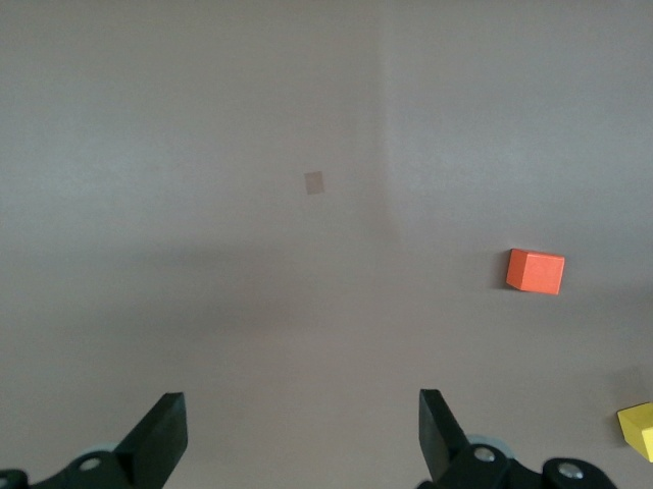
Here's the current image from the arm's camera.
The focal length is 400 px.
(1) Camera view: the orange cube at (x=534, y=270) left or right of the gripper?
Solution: right
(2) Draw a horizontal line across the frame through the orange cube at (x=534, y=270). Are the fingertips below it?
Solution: yes
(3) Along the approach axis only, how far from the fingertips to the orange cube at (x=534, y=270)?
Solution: 33.4 centimeters
